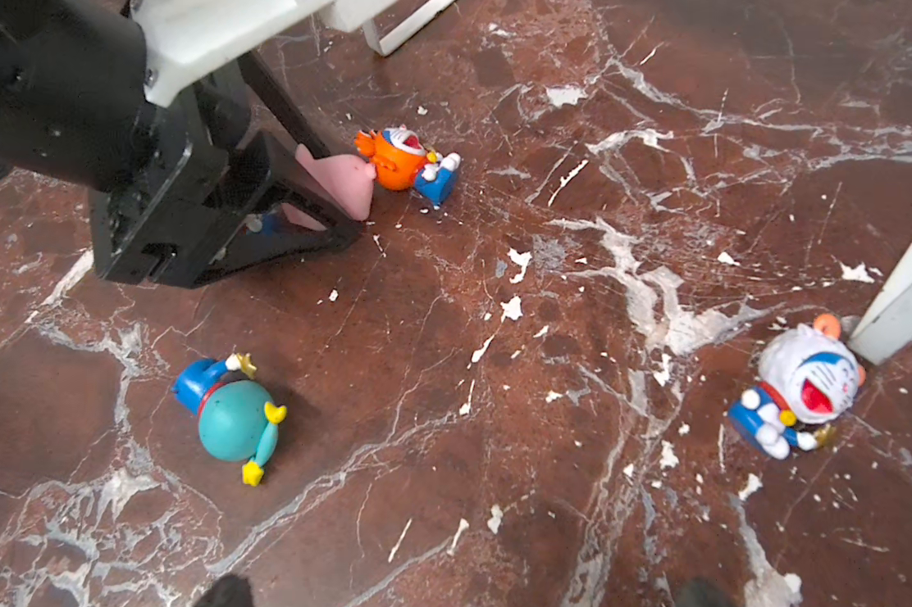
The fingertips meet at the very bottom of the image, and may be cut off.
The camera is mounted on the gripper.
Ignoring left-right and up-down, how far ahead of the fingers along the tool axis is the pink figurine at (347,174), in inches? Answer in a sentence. The approach depth from the fingertips to the pink figurine at (347,174) is about 7.7 in.
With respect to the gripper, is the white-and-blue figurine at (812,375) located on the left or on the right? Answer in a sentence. In the photo, the white-and-blue figurine at (812,375) is found to the right of the gripper.
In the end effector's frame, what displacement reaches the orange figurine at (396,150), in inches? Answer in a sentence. The gripper should go 1.0 in left, 0.9 in up and 7.8 in forward.
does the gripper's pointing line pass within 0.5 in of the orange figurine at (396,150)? No.
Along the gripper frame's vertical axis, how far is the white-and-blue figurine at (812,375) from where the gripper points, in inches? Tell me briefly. Move the gripper 0.8 in down.
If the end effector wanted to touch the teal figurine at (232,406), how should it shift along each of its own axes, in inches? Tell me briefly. You'd move 3.3 in left, 1.9 in down and 4.3 in forward.
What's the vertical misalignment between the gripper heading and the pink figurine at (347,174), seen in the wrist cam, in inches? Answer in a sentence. In the wrist view, the vertical jog that puts the tool tip in line with the pink figurine at (347,174) is 0.5 in up.
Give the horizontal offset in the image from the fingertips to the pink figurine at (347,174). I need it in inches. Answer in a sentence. Measured sideways from the fingers, the position of the pink figurine at (347,174) is 1.9 in left.
